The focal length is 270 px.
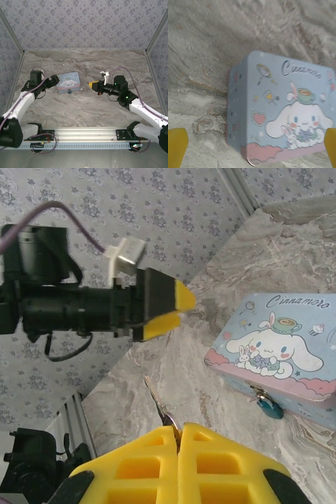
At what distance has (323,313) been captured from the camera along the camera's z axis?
289 mm

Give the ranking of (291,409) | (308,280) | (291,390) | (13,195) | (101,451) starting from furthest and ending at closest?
(13,195), (101,451), (308,280), (291,409), (291,390)

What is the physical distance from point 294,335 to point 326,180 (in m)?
0.44

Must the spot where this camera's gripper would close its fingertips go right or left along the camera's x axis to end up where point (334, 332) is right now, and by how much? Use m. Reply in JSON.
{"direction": "right", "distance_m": 0.162}

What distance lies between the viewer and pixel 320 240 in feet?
1.60

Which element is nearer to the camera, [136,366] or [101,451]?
[101,451]

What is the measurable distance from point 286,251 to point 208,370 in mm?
287

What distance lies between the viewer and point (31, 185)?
565 mm

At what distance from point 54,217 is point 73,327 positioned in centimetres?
41.7

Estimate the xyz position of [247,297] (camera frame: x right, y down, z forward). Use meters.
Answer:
(0.116, -0.056, 0.395)

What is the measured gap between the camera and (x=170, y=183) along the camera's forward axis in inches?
26.93

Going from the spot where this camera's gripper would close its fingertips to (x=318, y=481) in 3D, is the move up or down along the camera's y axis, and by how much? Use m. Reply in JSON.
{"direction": "down", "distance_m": 0.108}

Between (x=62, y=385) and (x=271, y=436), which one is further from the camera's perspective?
(x=62, y=385)

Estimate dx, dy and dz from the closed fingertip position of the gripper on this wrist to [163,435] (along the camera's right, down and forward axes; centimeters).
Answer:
(-0.5, -0.5, -1.0)

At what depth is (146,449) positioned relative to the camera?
7.5 centimetres

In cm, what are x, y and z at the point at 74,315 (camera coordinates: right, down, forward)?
(-9.8, -2.2, 29.0)

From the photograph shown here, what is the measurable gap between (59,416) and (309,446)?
2.001ft

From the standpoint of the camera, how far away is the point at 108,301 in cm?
29.0

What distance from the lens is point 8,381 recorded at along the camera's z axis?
0.64 metres

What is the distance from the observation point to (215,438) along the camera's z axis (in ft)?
0.26

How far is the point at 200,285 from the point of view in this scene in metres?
0.68

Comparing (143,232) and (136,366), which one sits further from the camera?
(143,232)

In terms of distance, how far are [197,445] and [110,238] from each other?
2.169ft

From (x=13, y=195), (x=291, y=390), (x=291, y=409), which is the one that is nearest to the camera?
(x=291, y=390)

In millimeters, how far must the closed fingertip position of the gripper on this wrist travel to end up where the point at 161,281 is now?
214

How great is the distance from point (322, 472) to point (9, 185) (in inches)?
27.68

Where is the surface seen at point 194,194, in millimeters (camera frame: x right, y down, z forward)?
(69, -373, 717)
